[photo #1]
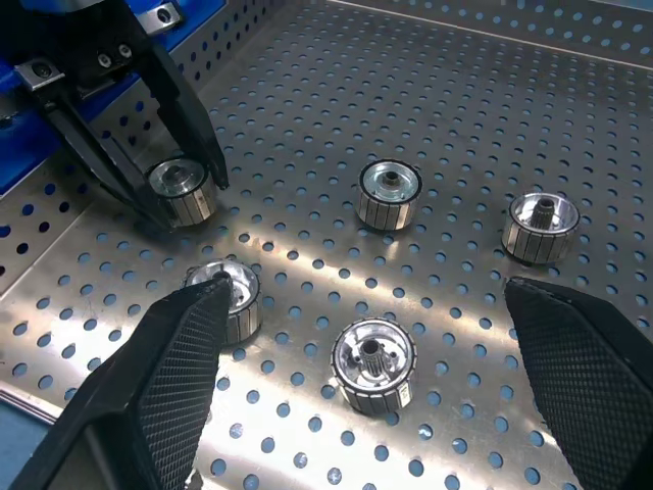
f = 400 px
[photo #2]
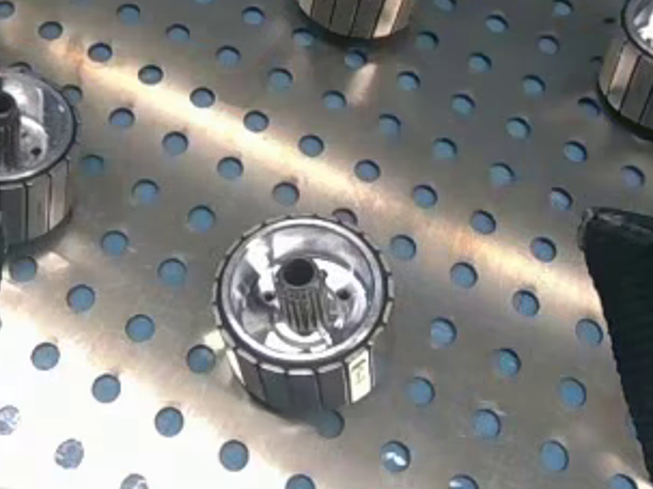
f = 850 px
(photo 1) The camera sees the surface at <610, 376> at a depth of 6.5 cm.
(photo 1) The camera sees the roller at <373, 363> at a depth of 18.0 cm.
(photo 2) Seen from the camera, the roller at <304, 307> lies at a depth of 18.7 cm.
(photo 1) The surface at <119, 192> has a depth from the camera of 21.3 cm.
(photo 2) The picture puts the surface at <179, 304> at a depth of 21.1 cm.
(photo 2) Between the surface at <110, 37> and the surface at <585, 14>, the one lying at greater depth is the surface at <585, 14>.
